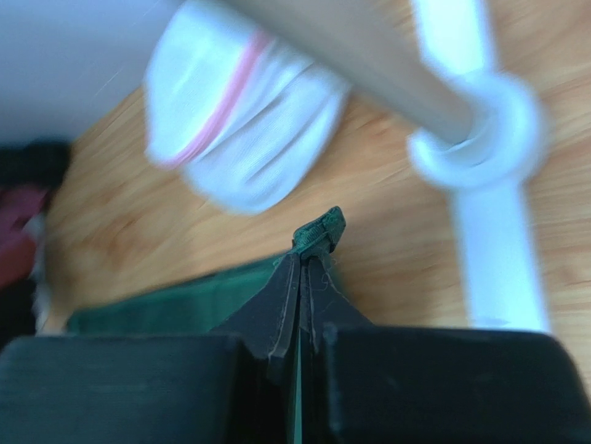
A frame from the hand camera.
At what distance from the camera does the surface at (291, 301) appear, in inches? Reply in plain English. The distance from the camera to the surface at (291, 301) is 3.9 inches.
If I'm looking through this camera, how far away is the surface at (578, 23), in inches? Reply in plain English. In this image, the depth of the surface at (578, 23) is roughly 7.2 inches.
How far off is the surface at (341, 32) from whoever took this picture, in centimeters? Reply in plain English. The distance between the lens and the surface at (341, 32) is 9.7 centimeters.
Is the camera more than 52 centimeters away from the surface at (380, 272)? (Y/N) N
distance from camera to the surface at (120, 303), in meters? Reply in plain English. The camera sees the surface at (120, 303) at a depth of 0.383 meters.
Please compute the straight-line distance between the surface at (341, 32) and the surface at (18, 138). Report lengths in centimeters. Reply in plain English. The surface at (341, 32) and the surface at (18, 138) are 50.0 centimeters apart.
